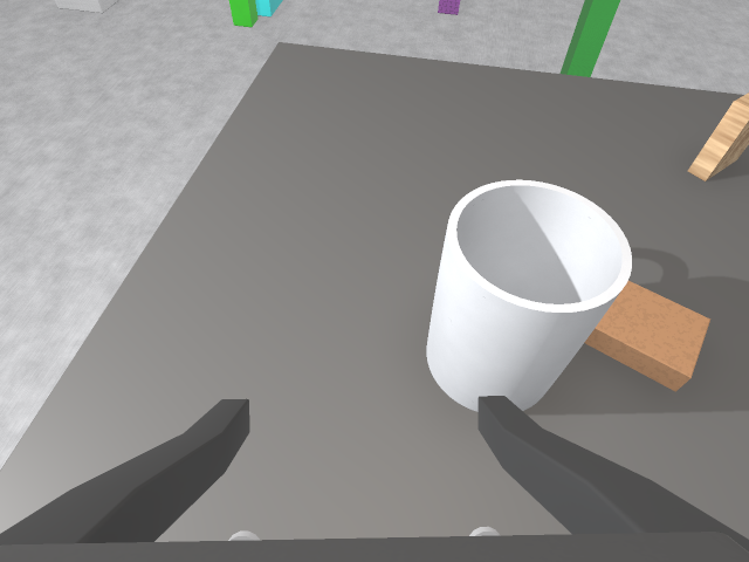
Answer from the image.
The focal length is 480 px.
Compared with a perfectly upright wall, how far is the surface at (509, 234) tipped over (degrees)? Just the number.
1
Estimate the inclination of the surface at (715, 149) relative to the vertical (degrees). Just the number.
0
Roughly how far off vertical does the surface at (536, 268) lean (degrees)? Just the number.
1
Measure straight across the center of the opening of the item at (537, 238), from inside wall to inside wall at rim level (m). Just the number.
0.083
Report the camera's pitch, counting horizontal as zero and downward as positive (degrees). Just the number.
51
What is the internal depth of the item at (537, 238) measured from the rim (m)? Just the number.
0.117
